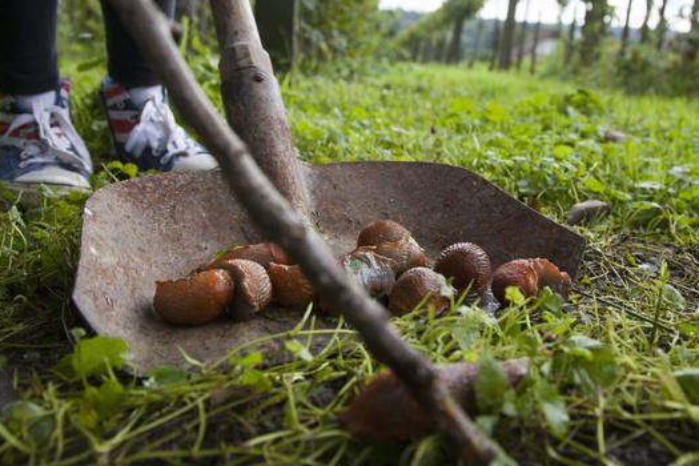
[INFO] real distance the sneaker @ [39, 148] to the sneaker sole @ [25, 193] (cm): 6.5
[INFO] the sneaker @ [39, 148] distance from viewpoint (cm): 81.2
